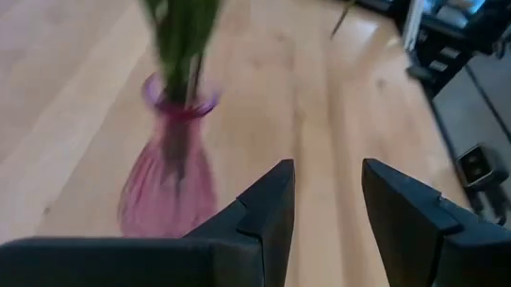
The approach-axis offset between the TCP and the pink vase at (172, 170) is 7.5 centimetres.
The side offset from the fingertips to the pink vase at (172, 170) works out to 9.1 centimetres left.
